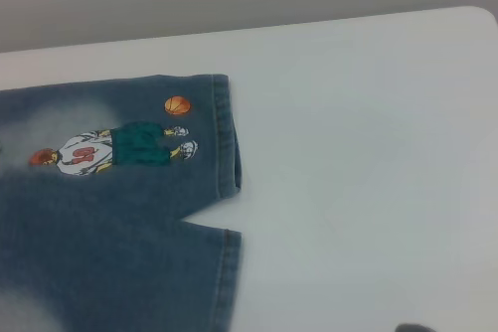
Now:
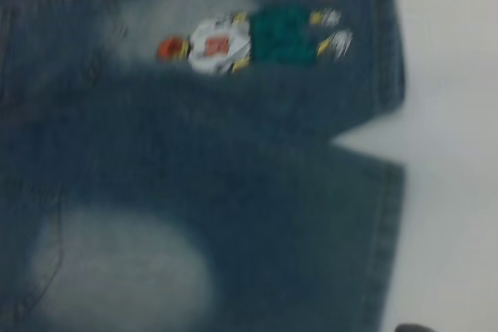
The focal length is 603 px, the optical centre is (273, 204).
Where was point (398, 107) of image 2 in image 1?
[235, 194]
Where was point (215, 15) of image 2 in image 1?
[82, 134]
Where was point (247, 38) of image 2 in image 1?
[109, 148]
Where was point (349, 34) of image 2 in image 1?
[195, 142]
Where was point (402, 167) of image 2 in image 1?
[239, 234]
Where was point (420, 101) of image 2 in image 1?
[253, 187]
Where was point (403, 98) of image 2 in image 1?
[239, 187]
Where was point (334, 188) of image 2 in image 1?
[182, 255]
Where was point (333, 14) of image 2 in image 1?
[183, 128]
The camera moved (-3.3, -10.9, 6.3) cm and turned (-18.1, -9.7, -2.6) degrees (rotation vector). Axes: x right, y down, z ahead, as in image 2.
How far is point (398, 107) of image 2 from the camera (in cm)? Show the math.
Match in image 1: (235, 194)
Lens distortion: small
With the camera's turn undone = (235, 194) rotated by (18.1, 9.7, 2.6) degrees = (344, -5)
Shift in y = -5 - 107 = -112 px
Pixels from centre = -5 - 204 = -209 px
Depth = (focal length × move down - pixels from centre × move ahead) / shift = (603 × (-10.9) - (-209) × 6.3) / (-112) = (-6572.7 - (-1316.7)) / (-112) = -5256 / (-112) = 46.9 cm
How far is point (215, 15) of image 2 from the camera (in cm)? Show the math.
Match in image 1: (82, 134)
Lens distortion: small
With the camera's turn undone = (82, 134) rotated by (18.1, 9.7, 2.6) degrees = (186, -74)
Shift in y = -74 - 15 = -89 px
Pixels from centre = -74 - 204 = -278 px
Depth = (focal length × move down - pixels from centre × move ahead) / shift = (603 × (-10.9) - (-278) × 6.3) / (-89) = (-6572.7 - (-1751.4)) / (-89) = -4821.3 / (-89) = 54.2 cm
